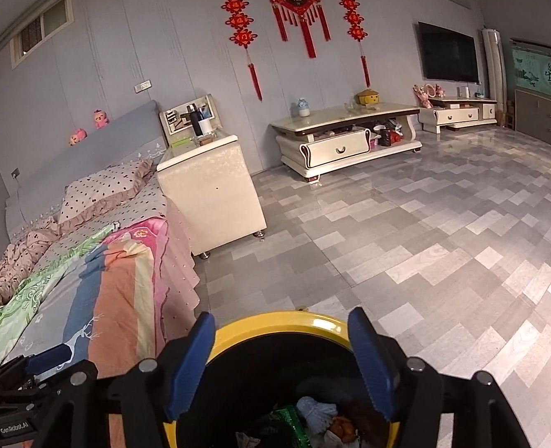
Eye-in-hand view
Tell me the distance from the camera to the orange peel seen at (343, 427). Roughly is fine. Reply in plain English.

0.3 metres.

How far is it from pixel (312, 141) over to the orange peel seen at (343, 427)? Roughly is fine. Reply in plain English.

About 1.9 metres apart.

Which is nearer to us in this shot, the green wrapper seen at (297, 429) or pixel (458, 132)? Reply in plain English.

It's the green wrapper seen at (297, 429).

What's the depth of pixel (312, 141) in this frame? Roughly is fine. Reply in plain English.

Around 1.9 metres.

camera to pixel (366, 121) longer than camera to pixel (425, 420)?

Yes

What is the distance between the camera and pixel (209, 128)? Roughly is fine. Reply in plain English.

1.6 metres from the camera.

